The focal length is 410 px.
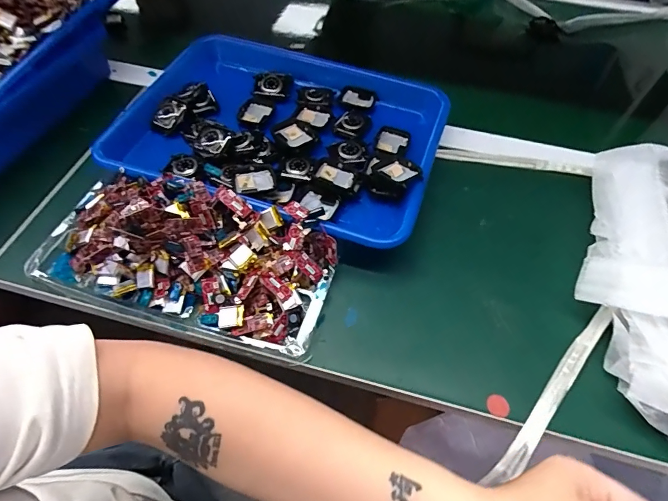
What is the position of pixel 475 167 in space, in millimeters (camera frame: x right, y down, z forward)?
(157, -93, 456)

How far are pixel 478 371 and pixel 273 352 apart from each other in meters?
0.17

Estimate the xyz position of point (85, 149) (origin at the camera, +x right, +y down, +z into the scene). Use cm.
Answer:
(-29.0, -11.8, 47.9)

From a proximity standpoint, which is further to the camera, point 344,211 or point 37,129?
point 37,129

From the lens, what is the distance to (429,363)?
1.149 feet

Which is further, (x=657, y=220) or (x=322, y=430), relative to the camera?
(x=657, y=220)

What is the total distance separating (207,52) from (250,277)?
13.94 inches

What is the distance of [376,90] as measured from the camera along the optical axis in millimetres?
526

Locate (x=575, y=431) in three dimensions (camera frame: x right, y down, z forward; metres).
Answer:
(0.182, 0.136, 0.309)

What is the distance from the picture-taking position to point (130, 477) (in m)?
0.38

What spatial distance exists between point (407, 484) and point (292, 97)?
0.44 metres

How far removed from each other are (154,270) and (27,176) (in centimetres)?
23.5

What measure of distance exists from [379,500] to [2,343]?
0.22 m

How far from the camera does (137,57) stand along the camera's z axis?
0.62 m

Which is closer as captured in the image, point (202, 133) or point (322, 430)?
point (322, 430)

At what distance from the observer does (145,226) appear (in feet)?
1.12

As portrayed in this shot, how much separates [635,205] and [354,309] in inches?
10.61

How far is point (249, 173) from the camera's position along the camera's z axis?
41.7cm

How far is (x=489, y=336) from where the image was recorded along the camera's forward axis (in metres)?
0.36

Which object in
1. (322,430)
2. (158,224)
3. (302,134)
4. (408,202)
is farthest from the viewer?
(302,134)

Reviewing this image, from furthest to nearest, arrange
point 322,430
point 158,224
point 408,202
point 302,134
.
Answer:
point 302,134
point 408,202
point 158,224
point 322,430

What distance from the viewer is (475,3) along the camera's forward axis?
2.586ft

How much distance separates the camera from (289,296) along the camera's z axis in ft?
1.13
